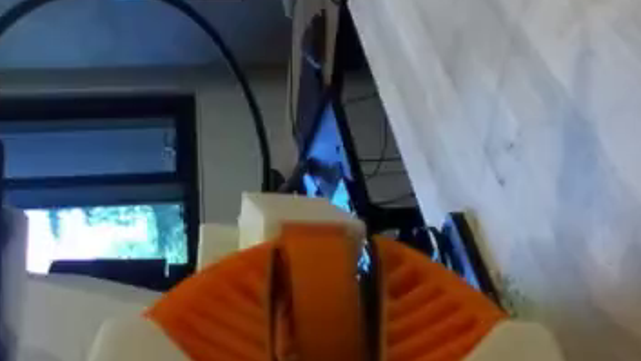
How far is point (x=19, y=182) from me, looking through this camera in cm? It's roughly 318 centimeters from the lens.
need distance point (x=565, y=224) to point (x=24, y=75)
I need it in cm. Roughly 368 centimeters.
Which object has the greater depth, point (x=84, y=46) or point (x=565, y=224)? The farther one is point (x=84, y=46).
Say the depth of point (x=2, y=238). I need it in cm. Somewhere near 31 centimeters.
Point (x=200, y=91) from point (x=589, y=97), distance in cm? ~333 centimeters
